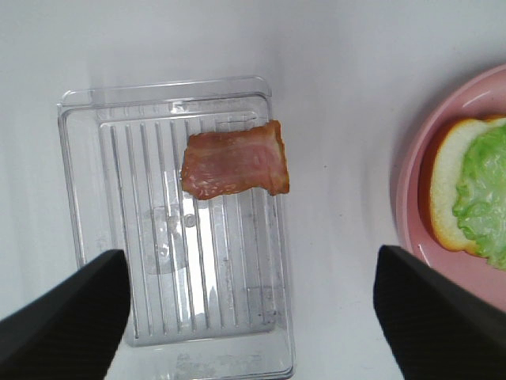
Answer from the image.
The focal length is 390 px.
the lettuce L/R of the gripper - Right.
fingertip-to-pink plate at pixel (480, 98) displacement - Right: 0.17 metres / up: 0.02 metres / forward: 0.19 metres.
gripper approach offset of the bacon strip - 0.17 metres.
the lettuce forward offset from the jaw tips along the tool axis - 0.14 metres.
